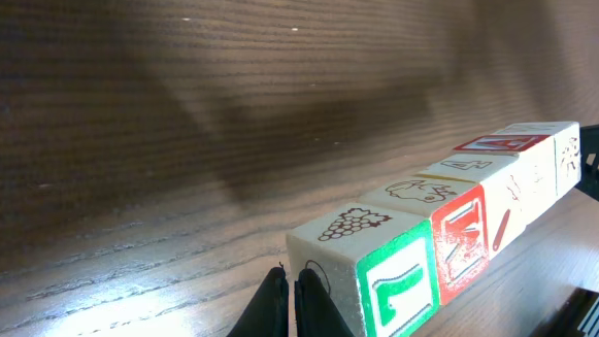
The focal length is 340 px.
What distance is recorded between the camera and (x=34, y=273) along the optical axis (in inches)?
3.95

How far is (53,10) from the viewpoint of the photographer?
0.326 ft

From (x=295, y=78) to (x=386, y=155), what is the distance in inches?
3.04

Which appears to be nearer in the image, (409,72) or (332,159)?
(332,159)

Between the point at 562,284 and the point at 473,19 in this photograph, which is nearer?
the point at 473,19

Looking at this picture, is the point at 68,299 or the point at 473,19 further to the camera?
the point at 473,19

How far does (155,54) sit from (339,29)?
3.74 inches

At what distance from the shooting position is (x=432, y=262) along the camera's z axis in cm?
9.9

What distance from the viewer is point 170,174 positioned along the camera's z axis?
124 millimetres

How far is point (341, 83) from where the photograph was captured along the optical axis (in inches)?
6.90

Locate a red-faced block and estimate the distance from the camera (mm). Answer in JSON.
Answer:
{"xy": [464, 243], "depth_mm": 109}

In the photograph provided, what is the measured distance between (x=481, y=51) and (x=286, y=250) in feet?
0.752

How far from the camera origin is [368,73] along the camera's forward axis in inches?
7.36

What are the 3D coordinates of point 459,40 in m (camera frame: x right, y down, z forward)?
(0.117, -0.093, 0.245)

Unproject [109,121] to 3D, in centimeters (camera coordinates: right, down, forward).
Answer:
(-6.4, -1.6, 11.1)

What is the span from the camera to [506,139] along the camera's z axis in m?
0.158

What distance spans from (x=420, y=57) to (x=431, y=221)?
15.1 centimetres

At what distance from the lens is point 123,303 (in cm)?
11.7
